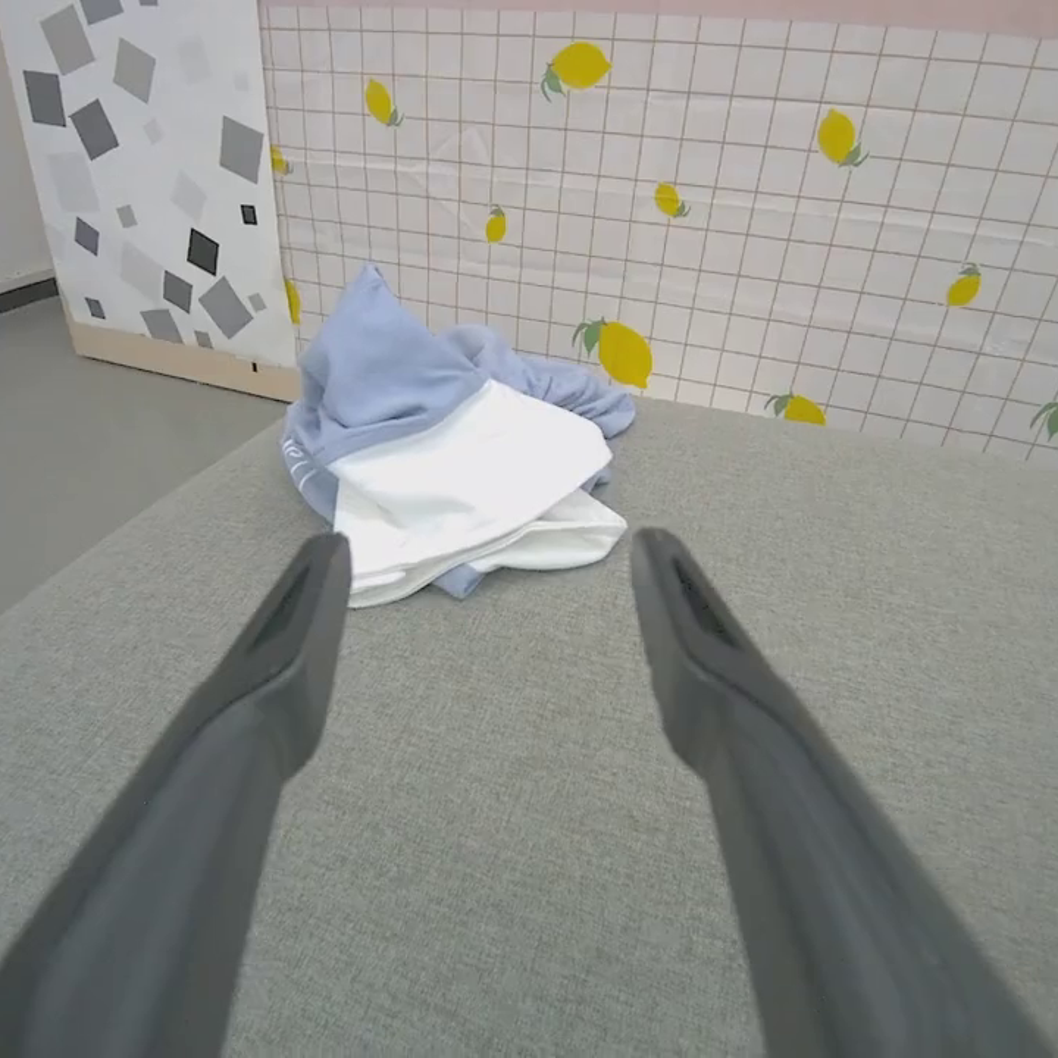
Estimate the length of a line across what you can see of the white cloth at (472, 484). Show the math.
Physical span ≈ 13.1 cm
Edge pixels: (335, 511), (609, 459)
Span in pixels = √((609 − 335)² + (511 − 459)²) = 279 px
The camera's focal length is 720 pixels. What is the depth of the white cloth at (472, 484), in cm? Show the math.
Distance from the camera = focal length × physical span / span in pixels = 720 × 13.1 / 279 = 33.8 cm
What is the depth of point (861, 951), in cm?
5.5
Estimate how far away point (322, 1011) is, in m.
0.20
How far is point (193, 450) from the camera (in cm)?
118.8
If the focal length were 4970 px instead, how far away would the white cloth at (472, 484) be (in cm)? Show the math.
Distance from the camera = focal length × physical span / span in pixels = 4970 × 13.1 / 279 = 233.4 cm
